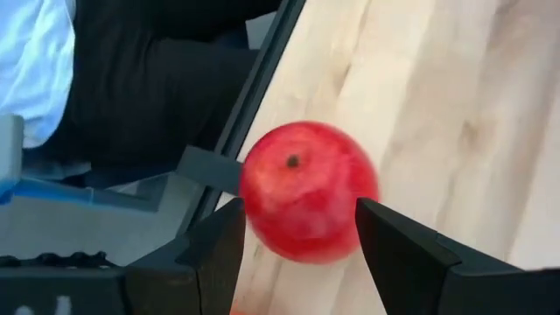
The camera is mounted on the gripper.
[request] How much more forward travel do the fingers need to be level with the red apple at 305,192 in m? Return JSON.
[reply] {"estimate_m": 0.023}
